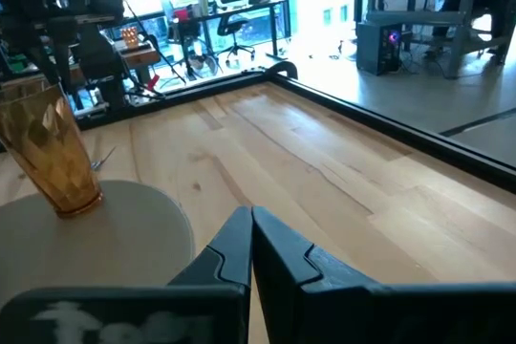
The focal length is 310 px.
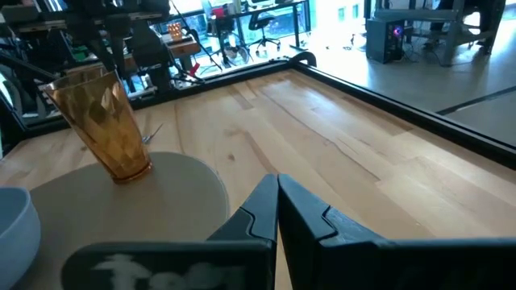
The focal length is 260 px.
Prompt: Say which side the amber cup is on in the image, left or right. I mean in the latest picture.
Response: left

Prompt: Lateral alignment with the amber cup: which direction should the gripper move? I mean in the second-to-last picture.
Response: left

